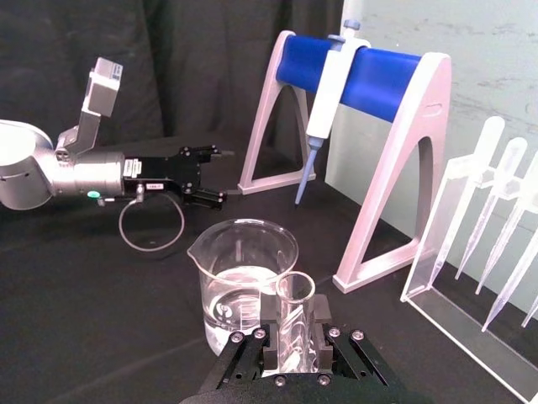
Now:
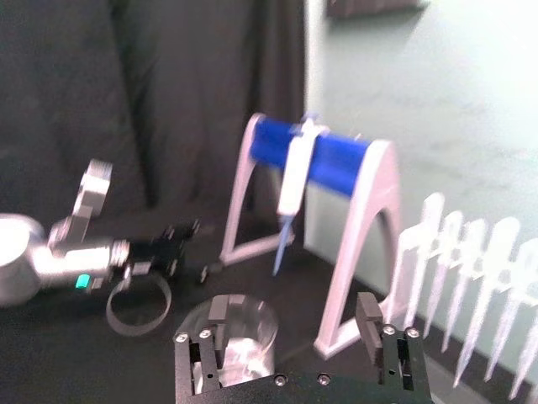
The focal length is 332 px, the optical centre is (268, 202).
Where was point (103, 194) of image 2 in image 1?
[113, 92]
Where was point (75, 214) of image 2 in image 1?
[82, 116]
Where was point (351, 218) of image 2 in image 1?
[390, 143]
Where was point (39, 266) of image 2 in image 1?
[48, 173]
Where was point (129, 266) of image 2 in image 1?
[141, 185]
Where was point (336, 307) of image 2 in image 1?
[360, 242]
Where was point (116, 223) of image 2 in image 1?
[131, 148]
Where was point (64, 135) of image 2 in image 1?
[76, 46]
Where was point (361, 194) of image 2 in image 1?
[405, 114]
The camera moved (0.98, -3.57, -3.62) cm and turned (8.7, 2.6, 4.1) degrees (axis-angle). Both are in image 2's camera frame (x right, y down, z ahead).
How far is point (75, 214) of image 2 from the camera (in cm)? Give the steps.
Match in image 1: (82, 116)
Lens distortion: small
Without the rotation = (82, 116) rotated by (-8.7, -2.6, -4.1) degrees = (63, 180)
Shift in y = 180 − 214 = -34 px
Pixels from centre = 180 − 202 = -22 px
Depth = (focal length × move down − pixels from centre × move ahead) / shift = (332 × (-3.57) − (-22) × (-3.62)) / (-34) = (-1185.24 − 79.64) / (-34) = -1264.88 / (-34) = 37.2 cm
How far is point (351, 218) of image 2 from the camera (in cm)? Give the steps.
Match in image 1: (390, 143)
Lens distortion: small
Without the rotation = (390, 143) rotated by (-8.7, -2.6, -4.1) degrees = (369, 187)
Shift in y = 187 − 218 = -31 px
Pixels from centre = 187 − 202 = -15 px
Depth = (focal length × move down − pixels from centre × move ahead) / shift = (332 × (-3.57) − (-15) × (-3.62)) / (-31) = (-1185.24 − 54.3) / (-31) = -1239.54 / (-31) = 40.0 cm
